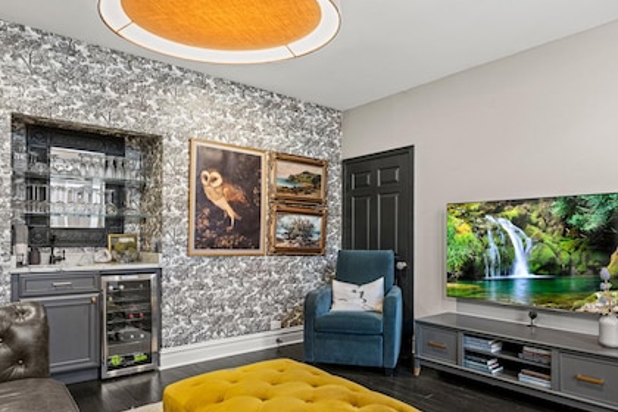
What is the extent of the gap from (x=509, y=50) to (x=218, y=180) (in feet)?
9.48

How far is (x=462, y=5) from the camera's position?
117 inches

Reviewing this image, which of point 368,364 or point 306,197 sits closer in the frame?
point 368,364

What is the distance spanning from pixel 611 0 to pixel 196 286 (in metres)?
3.98

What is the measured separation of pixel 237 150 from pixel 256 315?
1.75 meters

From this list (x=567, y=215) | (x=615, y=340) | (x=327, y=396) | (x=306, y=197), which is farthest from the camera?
(x=306, y=197)

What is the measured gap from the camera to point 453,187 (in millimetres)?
4018

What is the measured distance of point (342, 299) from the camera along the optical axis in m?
4.08

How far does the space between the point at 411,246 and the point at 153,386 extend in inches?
109

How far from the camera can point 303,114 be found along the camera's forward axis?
16.5 feet

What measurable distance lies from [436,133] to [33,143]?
3.73m

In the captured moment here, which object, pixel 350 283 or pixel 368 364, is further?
pixel 350 283

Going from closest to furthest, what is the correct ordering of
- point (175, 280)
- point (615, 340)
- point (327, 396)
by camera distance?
point (327, 396) < point (615, 340) < point (175, 280)

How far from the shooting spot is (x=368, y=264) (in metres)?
4.23

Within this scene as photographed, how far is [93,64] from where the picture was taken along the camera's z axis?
3.69 m

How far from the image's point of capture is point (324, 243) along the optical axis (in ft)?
16.7

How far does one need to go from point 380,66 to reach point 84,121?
2619 millimetres

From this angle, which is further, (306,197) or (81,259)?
(306,197)

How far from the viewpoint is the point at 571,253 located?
301 centimetres

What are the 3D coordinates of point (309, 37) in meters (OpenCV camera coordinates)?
(0.01, -0.62, 1.61)

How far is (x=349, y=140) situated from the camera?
527 centimetres

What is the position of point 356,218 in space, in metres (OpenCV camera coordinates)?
(0.59, 0.17, 5.08)

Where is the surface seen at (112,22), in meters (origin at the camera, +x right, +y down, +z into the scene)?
(-0.64, -0.59, 1.47)
